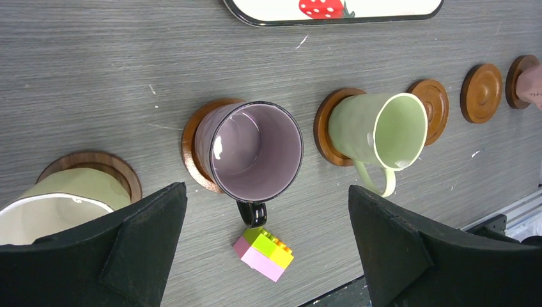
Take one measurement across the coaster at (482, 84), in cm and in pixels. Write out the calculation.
Real size ≈ 10.7 cm
Edge pixels: (481, 65), (481, 123)
Size in the image = 123 - 65 = 58 px
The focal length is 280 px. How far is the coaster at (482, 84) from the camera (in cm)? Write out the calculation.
Depth = focal length × real size / size in the image = 280 × 10.7 / 58 = 51.7 cm
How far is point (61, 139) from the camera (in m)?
0.254
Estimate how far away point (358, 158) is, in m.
0.340
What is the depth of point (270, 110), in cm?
25.2
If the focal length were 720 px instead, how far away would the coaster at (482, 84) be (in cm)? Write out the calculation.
Depth = focal length × real size / size in the image = 720 × 10.7 / 58 = 132.8 cm
